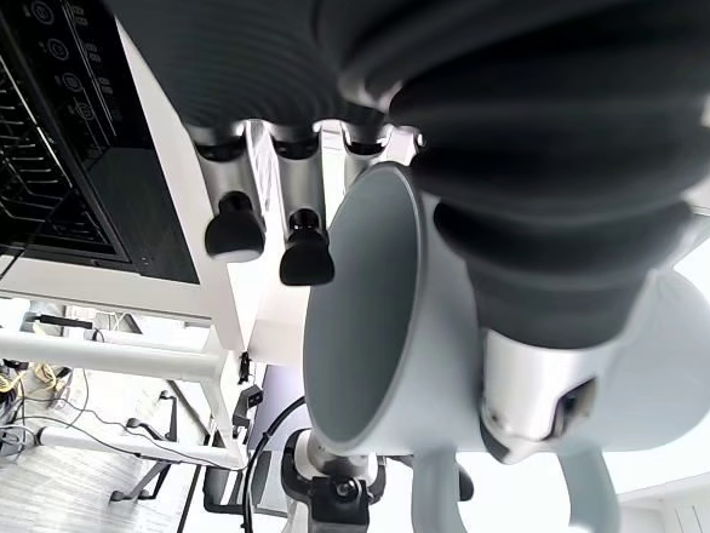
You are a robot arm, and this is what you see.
Question: is the surface at x=464, y=183 nearer to camera compared to the surface at x=46, y=388
Answer: yes

Question: Work out how far the surface at x=505, y=333 is from the camera's viewpoint. Tell me briefly.
Answer: Depth: 7.4 cm.

Question: Tell me which of the surface at x=189, y=241 and the surface at x=267, y=103 is more distant from the lens. Tell me briefly.
Answer: The surface at x=189, y=241, it's more distant.

Question: what depth is the surface at x=390, y=66 at
Tell me briefly.
Answer: Looks like 5.9 cm.

Question: Please tell me the depth of the surface at x=47, y=481 as seen from the camera. Tell me briefly.
Answer: Estimated at 124.0 cm.

Question: What's the straight distance from the surface at x=189, y=241 over to the surface at x=464, y=183? Tell me briefly.
Answer: Looks like 40.0 cm.

